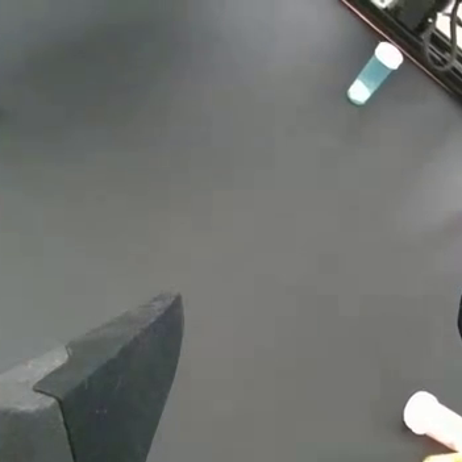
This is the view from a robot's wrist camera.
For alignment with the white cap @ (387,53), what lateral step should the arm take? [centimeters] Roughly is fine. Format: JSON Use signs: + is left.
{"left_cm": -10}
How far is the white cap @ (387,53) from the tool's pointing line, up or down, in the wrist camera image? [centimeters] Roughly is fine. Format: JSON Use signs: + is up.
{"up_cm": 9}
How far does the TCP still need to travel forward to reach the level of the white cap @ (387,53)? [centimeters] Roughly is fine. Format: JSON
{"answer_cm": 36}
